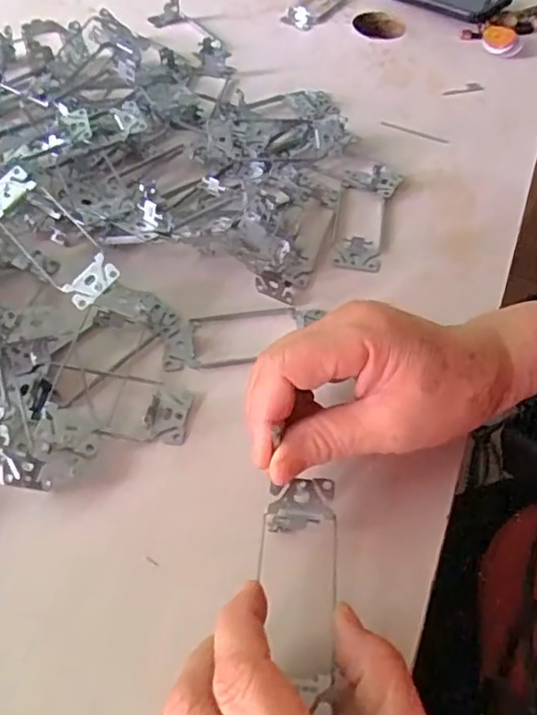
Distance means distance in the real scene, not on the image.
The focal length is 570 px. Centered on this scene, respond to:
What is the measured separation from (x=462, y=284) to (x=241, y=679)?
0.288 metres

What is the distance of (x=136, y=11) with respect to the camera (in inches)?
22.94

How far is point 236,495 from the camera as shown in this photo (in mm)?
315

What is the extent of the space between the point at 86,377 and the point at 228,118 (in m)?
0.250

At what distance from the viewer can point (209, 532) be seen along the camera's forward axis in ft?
0.999

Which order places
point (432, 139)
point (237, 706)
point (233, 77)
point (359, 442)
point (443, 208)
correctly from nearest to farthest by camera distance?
1. point (237, 706)
2. point (359, 442)
3. point (443, 208)
4. point (432, 139)
5. point (233, 77)

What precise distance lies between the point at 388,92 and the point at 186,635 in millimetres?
459

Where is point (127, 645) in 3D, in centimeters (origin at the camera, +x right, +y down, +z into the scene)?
(-6.4, 13.1, 27.7)

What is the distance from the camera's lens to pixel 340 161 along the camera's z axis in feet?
1.483

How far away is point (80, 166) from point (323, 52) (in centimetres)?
26.8

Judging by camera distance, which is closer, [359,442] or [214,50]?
[359,442]

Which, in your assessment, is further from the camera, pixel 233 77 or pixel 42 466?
pixel 233 77

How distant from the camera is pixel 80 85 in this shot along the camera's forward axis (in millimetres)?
484

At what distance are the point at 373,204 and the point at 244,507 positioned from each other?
0.825ft

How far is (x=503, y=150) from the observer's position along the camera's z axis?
46.9 centimetres

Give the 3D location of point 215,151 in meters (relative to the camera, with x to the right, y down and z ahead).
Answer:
(-0.041, -0.157, 0.430)

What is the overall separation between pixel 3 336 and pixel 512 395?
27.4cm

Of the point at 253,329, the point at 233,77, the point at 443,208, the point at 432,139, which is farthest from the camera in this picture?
the point at 233,77

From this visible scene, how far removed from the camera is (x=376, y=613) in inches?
11.37

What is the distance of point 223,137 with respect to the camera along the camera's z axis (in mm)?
431

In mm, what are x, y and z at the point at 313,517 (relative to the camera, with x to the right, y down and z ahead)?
(23, 78, 289)

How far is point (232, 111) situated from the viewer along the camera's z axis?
45.7 cm

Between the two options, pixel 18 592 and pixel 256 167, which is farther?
pixel 256 167
